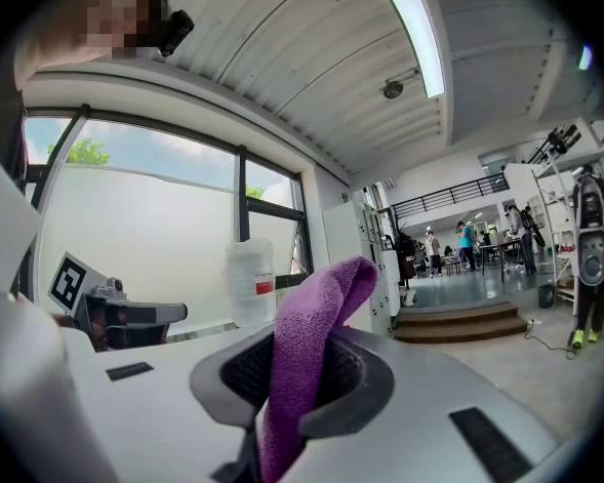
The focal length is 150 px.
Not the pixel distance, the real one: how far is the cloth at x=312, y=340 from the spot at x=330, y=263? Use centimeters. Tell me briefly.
Close to 175cm.

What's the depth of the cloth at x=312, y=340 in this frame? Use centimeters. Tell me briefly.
7cm, roughly.

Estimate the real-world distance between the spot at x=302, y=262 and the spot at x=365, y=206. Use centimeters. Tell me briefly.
Around 114cm, point to point.

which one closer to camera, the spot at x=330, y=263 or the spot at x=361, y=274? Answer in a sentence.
The spot at x=361, y=274 sits closer.

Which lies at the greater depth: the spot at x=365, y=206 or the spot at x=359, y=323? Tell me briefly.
The spot at x=365, y=206.

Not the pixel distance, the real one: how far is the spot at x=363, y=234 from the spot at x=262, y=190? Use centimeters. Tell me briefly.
Around 128cm, point to point.

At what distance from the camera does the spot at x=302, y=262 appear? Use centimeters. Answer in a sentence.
The camera is 199cm from the spot at x=302, y=262.

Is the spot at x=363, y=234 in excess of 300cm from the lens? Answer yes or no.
no

